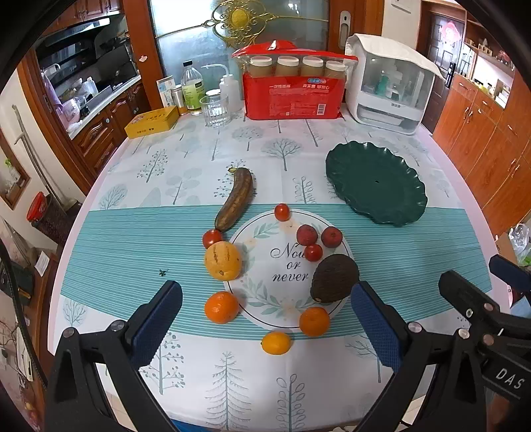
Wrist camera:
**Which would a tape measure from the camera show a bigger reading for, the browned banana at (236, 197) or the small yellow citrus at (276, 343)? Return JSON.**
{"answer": "the browned banana"}

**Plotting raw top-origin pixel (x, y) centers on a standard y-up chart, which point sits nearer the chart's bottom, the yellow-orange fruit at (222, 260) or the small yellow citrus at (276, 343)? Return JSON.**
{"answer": "the yellow-orange fruit"}

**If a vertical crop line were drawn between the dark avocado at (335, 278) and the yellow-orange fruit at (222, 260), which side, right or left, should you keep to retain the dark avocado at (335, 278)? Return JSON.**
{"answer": "right"}

